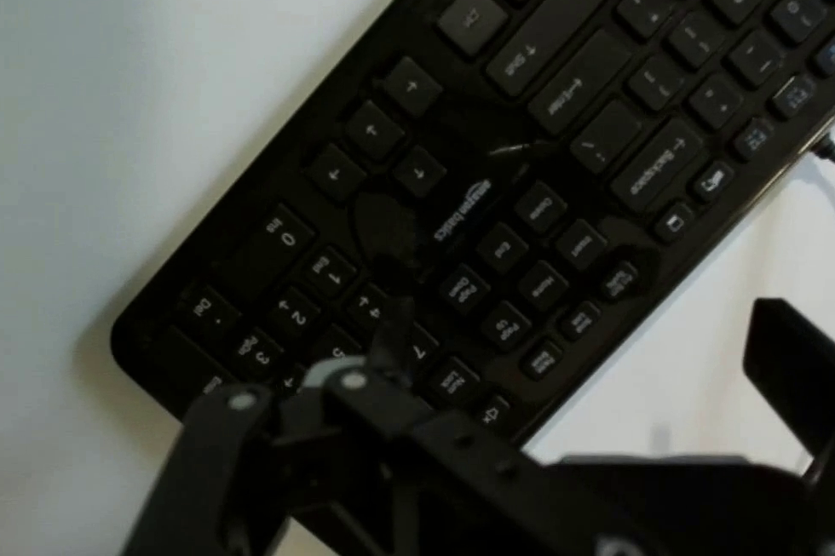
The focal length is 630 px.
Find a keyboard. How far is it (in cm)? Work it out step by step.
Pixel: (580, 94)
Endpoints: (395, 0), (684, 277)
Size in the image = √((684 - 395)² + (277 - 0)²) = 400 px
Physical size ≈ 13.6 cm
Distance from the camera = focal length × physical size / size in the image = 630 × 13.6 / 400 = 21.4 cm
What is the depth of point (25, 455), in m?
0.236
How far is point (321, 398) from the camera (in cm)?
11.3
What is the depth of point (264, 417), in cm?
10.3
